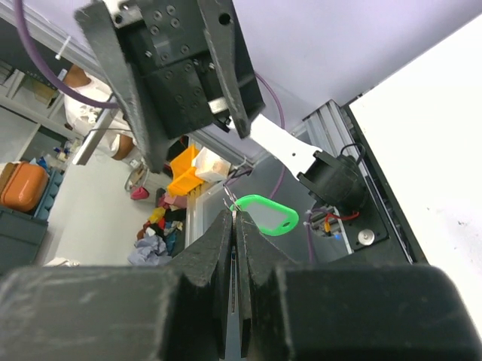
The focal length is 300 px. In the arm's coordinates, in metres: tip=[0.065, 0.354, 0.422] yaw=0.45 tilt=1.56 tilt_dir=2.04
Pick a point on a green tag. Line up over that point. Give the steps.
Green tag: at (275, 219)
Going straight down, the gripper lands at: (463, 340)
Gap right in the picture: about 0.005 m, ignoring height (the point only appears left of the landing spot because of the viewpoint)
Gap up in the picture: about 0.009 m
Picture right, in the arm's axes = (cos(yaw), sin(yaw)) = (cos(0.45), sin(0.45)) = (0.900, 0.435)
Picture up, in the arm's axes = (-sin(yaw), cos(yaw)) = (-0.435, 0.900)
Move = gap right * picture right + gap up * picture up = 0.005 * (0.900, 0.435) + 0.009 * (-0.435, 0.900) = (0.001, 0.010) m
Goal = tip + move = (0.065, 0.354) + (0.001, 0.010) = (0.066, 0.364) m
Distance to move = sqrt(0.001^2 + 0.010^2) = 0.010 m
Lined up before the move (within 0.02 m)? 0.010 < 0.02, so yes
